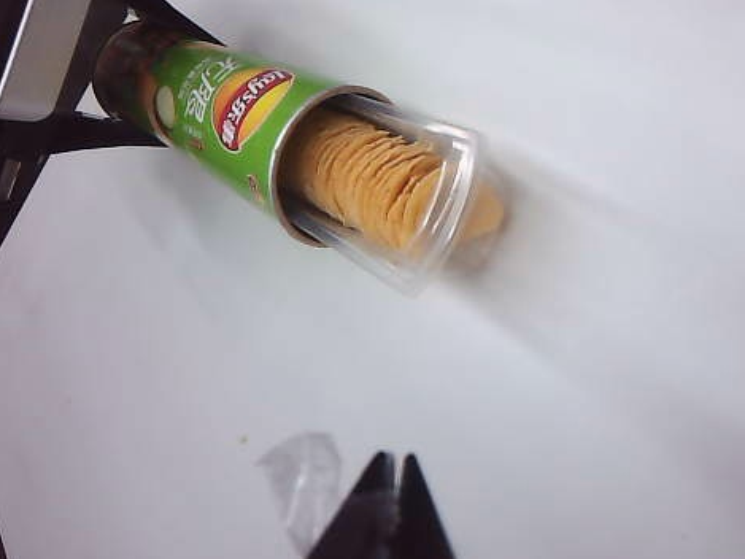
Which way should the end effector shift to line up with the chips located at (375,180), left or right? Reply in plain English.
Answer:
In this image, the chips located at (375,180) sits on the gripper's left.
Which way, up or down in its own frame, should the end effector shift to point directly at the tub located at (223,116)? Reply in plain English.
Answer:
For pointing at the tub located at (223,116), the required vertical shift in the gripper's own frame is down.
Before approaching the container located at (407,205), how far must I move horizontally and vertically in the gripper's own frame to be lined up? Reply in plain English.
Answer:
To center the container located at (407,205) on the tool axis, the gripper moves 0.6in to the left and 2.4in down.
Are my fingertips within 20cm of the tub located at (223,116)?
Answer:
No.
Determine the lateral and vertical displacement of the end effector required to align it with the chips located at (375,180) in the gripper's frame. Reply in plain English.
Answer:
In the gripper's own frame, pointing the fingers straight at the chips located at (375,180) calls for a shift of 1.1in to the left and 2.3in down.
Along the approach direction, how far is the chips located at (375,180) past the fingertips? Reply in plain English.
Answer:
The axial distance from the jaws to the chips located at (375,180) is 6.6in.
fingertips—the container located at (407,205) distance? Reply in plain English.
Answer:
Measured at the fingertips, my distance to the container located at (407,205) is 6.6in.
